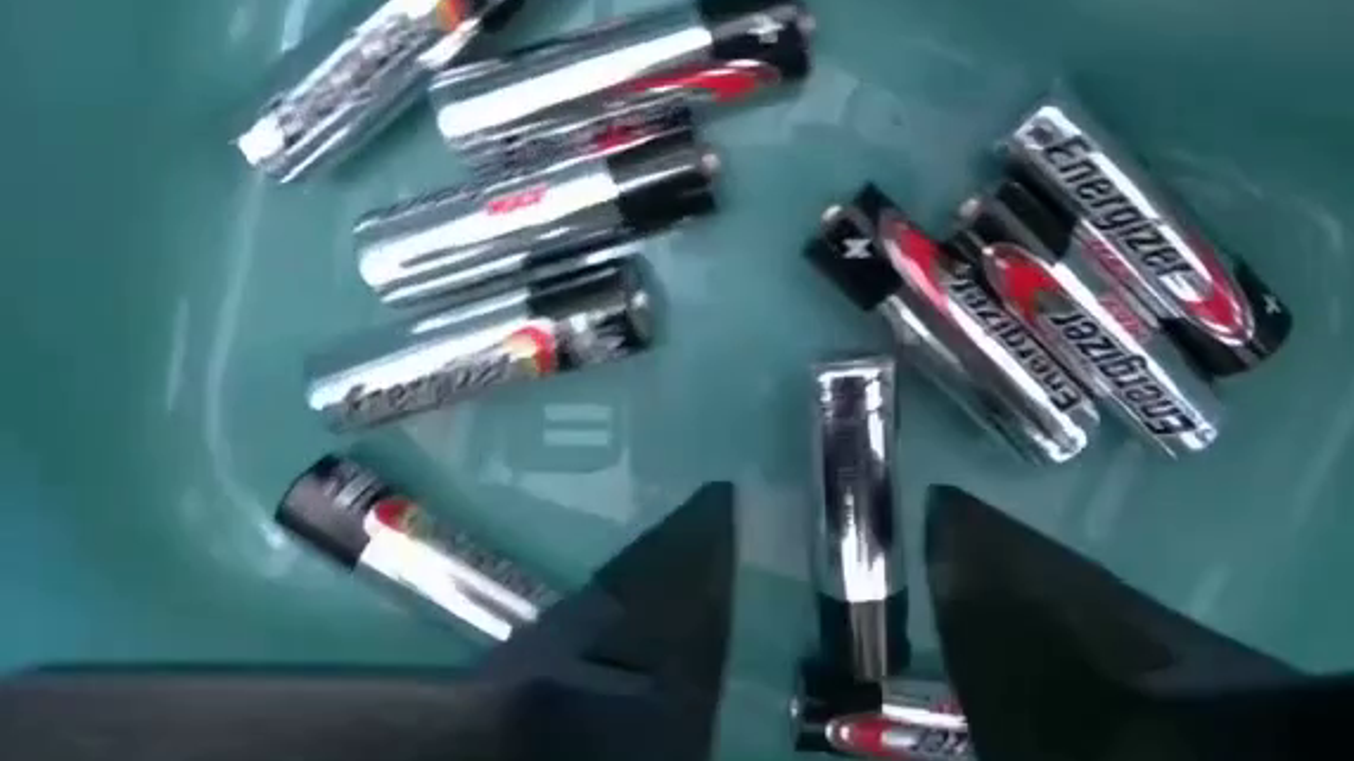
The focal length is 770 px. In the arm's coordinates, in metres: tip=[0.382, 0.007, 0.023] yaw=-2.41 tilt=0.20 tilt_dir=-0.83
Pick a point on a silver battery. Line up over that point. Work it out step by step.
Silver battery: pixel (857, 489)
Spot straight below the gripper: (833, 510)
Error right in the picture ≈ 0.004 m
Error up in the picture ≈ 0.003 m
Picture right, in the arm's axes = (cos(yaw), sin(yaw)) = (cos(-2.41), sin(-2.41)) = (-0.744, -0.668)
Picture up, in the arm's axes = (-sin(yaw), cos(yaw)) = (0.668, -0.744)
Move = error right × picture right + error up × picture up = 0.004 × (-0.744, -0.668) + 0.003 × (0.668, -0.744) = (-0.001, -0.005) m
Target = tip + move = (0.382, 0.007) + (-0.001, -0.005) = (0.381, 0.002) m
Length of the move = √((-0.001)² + (-0.005)²) = 0.005 m
Lined up to begin with (within 0.02 m)? 0.005 < 0.02, so yes
